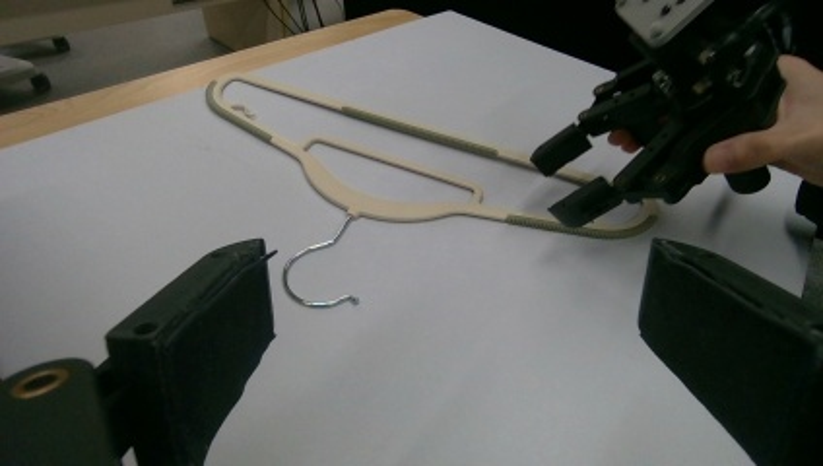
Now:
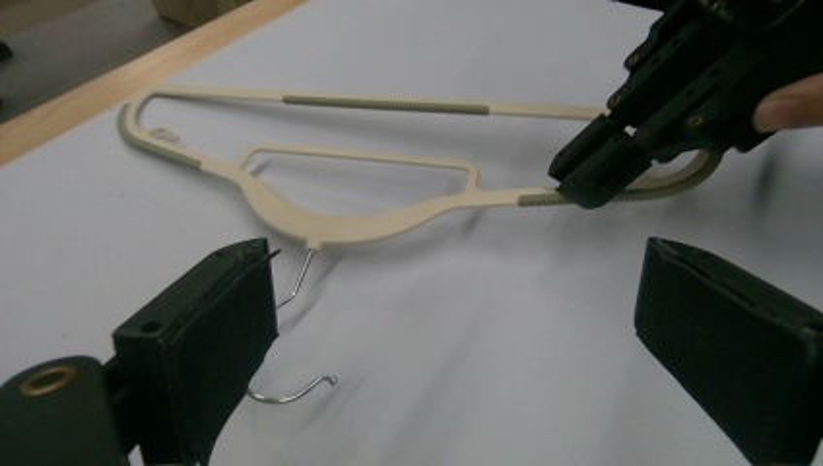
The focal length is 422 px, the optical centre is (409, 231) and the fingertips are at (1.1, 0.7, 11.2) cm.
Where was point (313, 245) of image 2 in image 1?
[352, 212]
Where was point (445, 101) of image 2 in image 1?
[467, 135]
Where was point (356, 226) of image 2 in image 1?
[386, 207]
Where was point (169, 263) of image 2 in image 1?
[240, 202]
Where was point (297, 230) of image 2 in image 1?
[342, 199]
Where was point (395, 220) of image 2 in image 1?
[415, 210]
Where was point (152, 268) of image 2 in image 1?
[226, 204]
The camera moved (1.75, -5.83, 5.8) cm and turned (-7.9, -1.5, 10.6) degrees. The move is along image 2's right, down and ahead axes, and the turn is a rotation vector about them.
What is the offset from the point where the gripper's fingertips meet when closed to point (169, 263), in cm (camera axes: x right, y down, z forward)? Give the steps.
Same point in image 1: (240, 202)
Lens distortion: small
Without the rotation = (240, 202) rotated by (7.9, 1.5, -10.6) degrees = (243, 175)
Parallax in y = 175 - 263 = -88 px
Pixels from centre = 175 - 231 = -56 px
Depth = (focal length * move down - pixels from centre * move ahead) / parallax = (422 * (-5.83) - (-56) * 5.8) / (-88) = (-2460.26 - (-324.8)) / (-88) = -2135.46 / (-88) = 24.3 cm
Right of the camera ≈ -14.0 cm
Down from the camera ≈ 1.8 cm
Offset = (right, down, depth) - fingertips = (-14.0, 1.8, 24.3) - (1.1, 0.7, 11.2) = (-15.1, 1.1, 13.1) cm
If I closed now, would that point be between the fingertips? no
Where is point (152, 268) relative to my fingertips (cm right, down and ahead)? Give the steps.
Same point in image 1: (226, 204)
Lens distortion: small
Without the rotation = (226, 204) rotated by (7.9, 1.5, -10.6) degrees = (229, 179)
Parallax in y = 179 - 268 = -89 px
Pixels from centre = 179 - 231 = -52 px
Depth = (focal length * move down - pixels from centre * move ahead) / parallax = (422 * (-5.83) - (-52) * 5.8) / (-89) = (-2460.26 - (-301.6)) / (-89) = -2158.66 / (-89) = 24.3 cm
Right of the camera ≈ -15.0 cm
Down from the camera ≈ 2.2 cm
Offset = (right, down, depth) - fingertips = (-15.0, 2.2, 24.3) - (1.1, 0.7, 11.2) = (-16.1, 1.5, 13.1) cm
If I closed now, would that point be between the fingertips? no
